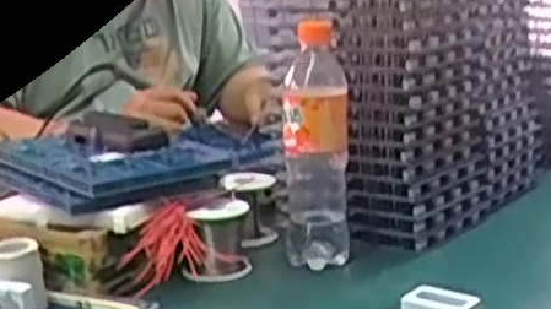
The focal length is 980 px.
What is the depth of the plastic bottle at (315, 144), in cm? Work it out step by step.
Endpoints: (315, 18), (316, 271)
Actual size ≈ 25.1 cm
Apparent size = √((316 - 315)² + (271 - 18)²) = 253 px
Depth = focal length × actual size / apparent size = 980 × 25.1 / 253 = 97.2 cm
